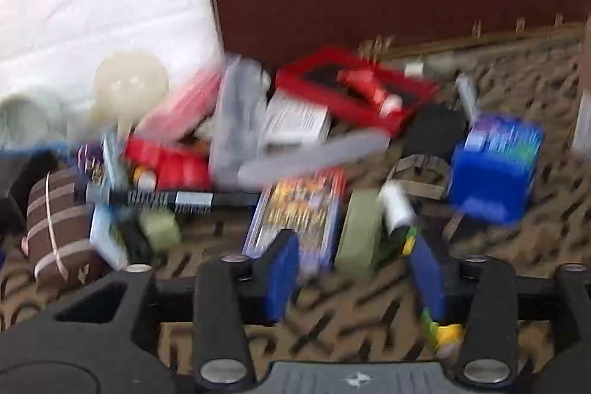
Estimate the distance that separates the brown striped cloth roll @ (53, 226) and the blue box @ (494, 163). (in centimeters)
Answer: 27.9 centimeters
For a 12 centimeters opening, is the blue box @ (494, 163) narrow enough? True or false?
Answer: true
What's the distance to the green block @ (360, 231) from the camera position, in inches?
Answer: 10.3 inches
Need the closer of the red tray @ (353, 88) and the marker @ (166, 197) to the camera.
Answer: the marker
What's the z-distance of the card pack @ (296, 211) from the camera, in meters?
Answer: 0.282 meters
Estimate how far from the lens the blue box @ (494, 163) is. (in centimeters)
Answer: 26.1 centimeters
